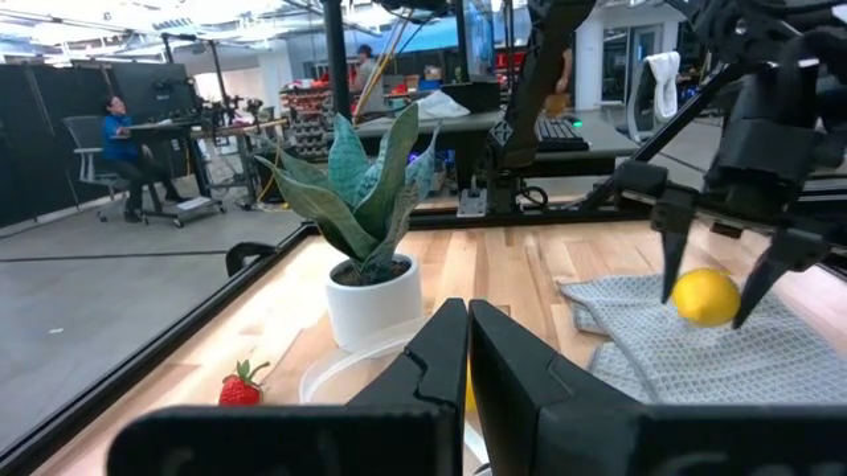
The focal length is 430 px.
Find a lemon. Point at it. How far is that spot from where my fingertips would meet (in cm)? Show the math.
Where the fingertips would meet: at (466, 317), depth ≈ 11.0 cm
Lemon: at (704, 296), depth ≈ 31.4 cm
Ahead = object depth - fingertip depth = 31.4 - 11.0 = 20.4 cm
Right of the fingertips ≈ 19.5 cm
Down from the fingertips ≈ 2.1 cm
Total distance = √(ahead² + right² + down²) = √(20.4² + 19.5² + 2.1²) = 28.3 cm
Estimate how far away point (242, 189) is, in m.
4.041
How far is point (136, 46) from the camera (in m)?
4.428
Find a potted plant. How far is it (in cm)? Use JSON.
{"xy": [357, 202], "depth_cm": 40.4}
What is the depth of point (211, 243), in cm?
314.4
